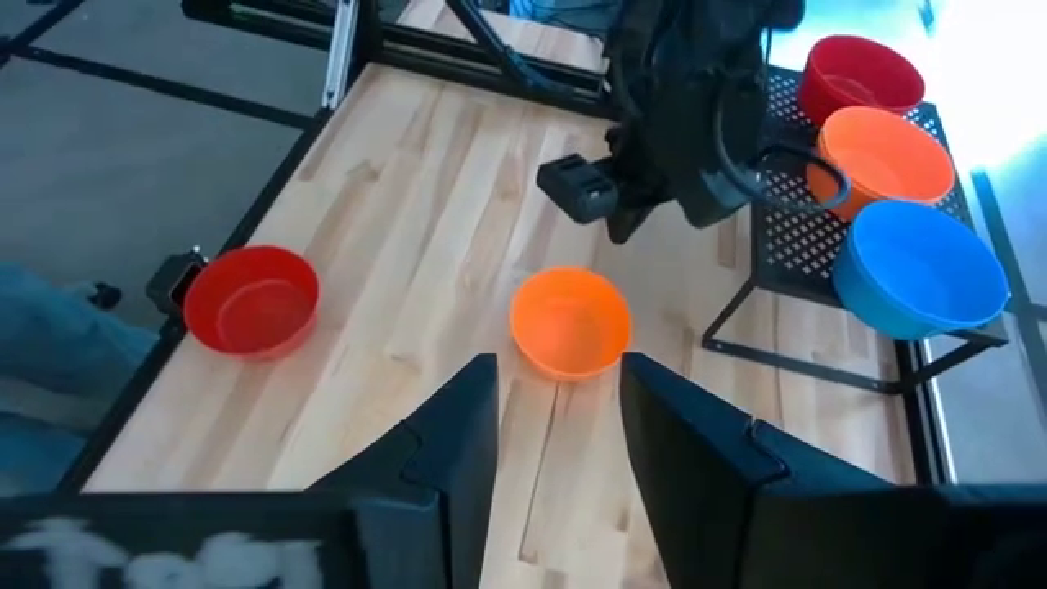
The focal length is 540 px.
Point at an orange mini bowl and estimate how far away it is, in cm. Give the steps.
Location: (571, 321)
Edge pixels: (511, 323), (632, 323)
Apparent size = 632 − 511 = 121 px
Real size ≈ 12.1 cm
Distance from the camera = focal length × real size ÷ apparent size = 540 × 12.1 ÷ 121 = 54.0 cm
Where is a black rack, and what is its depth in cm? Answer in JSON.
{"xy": [786, 231], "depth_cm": 48.4}
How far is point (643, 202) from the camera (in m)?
0.405
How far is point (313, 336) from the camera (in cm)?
52.7
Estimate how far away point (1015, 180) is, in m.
2.108
